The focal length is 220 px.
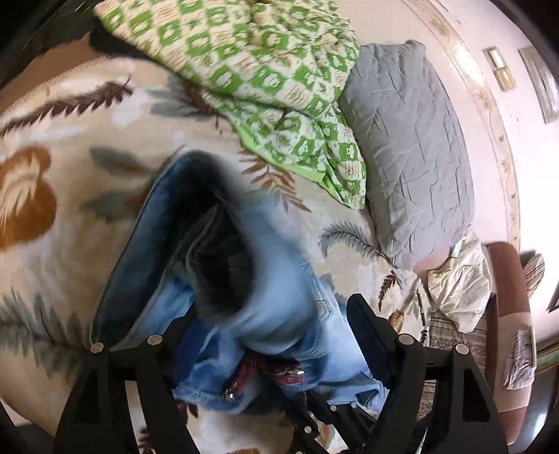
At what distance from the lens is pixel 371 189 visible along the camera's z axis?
0.424 m

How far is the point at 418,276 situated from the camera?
66.9 cm

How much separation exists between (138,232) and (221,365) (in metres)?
0.132

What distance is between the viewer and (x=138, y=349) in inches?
2.46

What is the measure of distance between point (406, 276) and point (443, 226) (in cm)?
19.0

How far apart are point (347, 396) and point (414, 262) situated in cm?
39.4

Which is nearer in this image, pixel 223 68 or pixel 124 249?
pixel 124 249

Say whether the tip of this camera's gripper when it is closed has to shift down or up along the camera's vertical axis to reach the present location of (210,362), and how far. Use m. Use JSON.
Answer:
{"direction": "down", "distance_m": 0.064}

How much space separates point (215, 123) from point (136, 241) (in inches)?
7.92

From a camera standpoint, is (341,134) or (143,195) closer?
(143,195)

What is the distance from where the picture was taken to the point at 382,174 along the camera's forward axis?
383 millimetres

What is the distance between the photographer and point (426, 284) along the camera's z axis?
2.205ft

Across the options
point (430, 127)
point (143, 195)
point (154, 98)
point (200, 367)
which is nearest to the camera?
point (200, 367)

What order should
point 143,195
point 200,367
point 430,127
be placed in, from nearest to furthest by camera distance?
1. point 200,367
2. point 143,195
3. point 430,127

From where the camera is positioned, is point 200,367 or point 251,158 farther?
point 251,158

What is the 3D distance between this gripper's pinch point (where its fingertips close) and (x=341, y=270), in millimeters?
260

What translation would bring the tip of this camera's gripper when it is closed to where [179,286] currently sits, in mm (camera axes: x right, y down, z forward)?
(-74, 0, 16)

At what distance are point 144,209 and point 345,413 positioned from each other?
0.275 m

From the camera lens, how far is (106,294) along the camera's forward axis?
5.19 inches

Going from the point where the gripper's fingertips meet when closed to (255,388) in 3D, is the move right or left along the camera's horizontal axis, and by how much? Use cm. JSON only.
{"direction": "left", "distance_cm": 2.2}

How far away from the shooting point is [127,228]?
16.5 cm

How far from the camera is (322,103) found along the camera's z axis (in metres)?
0.289

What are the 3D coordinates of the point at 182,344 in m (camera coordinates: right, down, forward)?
(-0.039, 0.042, 0.073)

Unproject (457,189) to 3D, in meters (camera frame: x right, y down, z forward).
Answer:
(0.461, -0.131, 0.401)

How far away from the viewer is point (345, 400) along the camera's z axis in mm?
183

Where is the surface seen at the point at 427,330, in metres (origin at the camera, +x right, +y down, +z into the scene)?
(0.547, 0.333, 0.601)

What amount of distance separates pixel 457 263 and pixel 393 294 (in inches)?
15.74
